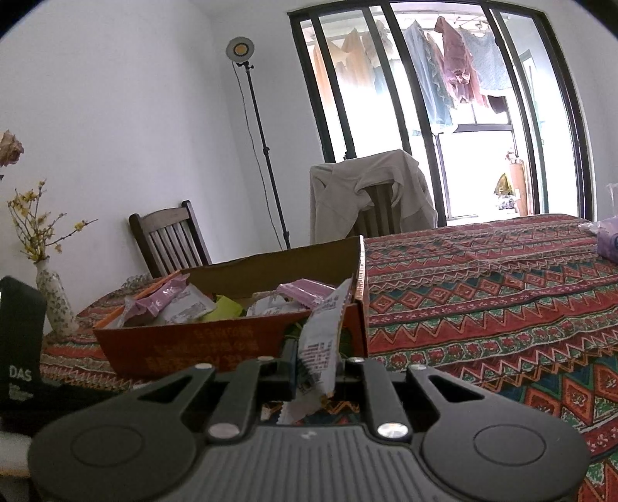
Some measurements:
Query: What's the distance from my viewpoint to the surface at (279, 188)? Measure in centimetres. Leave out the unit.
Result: 192.0
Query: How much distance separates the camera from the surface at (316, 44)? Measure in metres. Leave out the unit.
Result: 1.640
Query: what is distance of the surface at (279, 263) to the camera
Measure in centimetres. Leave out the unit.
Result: 44.9
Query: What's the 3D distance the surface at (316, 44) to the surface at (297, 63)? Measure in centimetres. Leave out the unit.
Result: 26.2
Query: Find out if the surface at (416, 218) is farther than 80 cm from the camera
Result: Yes.
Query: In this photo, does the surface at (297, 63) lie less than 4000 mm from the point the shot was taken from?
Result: Yes.
